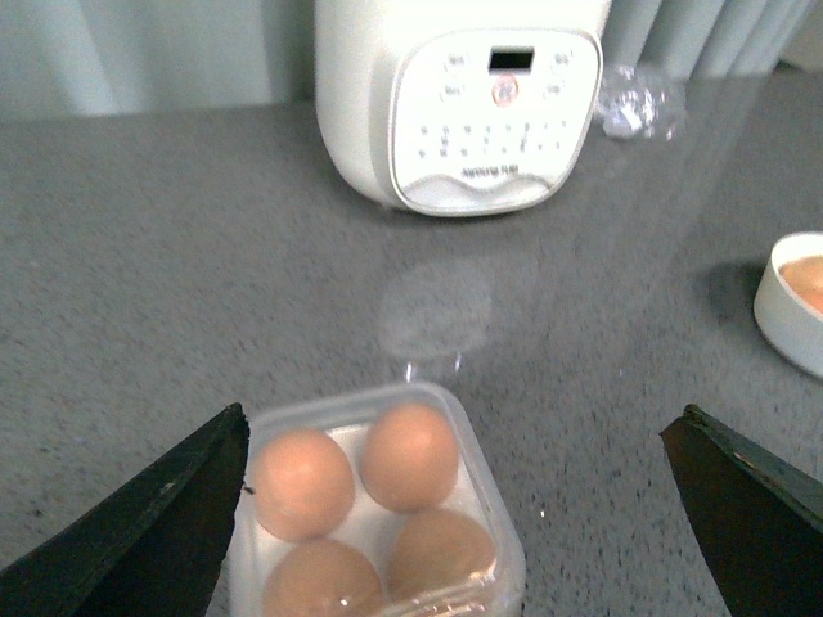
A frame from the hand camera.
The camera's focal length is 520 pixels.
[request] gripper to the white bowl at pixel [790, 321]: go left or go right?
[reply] Right
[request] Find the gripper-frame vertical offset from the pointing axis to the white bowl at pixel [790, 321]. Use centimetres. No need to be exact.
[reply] 10 centimetres down
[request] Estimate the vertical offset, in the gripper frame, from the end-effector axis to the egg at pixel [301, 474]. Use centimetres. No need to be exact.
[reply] 8 centimetres down
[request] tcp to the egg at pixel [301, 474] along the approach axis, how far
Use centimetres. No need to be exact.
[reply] About 6 centimetres
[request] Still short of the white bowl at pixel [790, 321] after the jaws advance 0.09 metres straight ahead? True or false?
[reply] True
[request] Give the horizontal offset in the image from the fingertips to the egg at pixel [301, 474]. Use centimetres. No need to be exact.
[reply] 5 centimetres to the left
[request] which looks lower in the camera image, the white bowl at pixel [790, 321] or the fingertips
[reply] The fingertips
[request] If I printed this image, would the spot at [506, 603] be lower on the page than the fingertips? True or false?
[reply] True
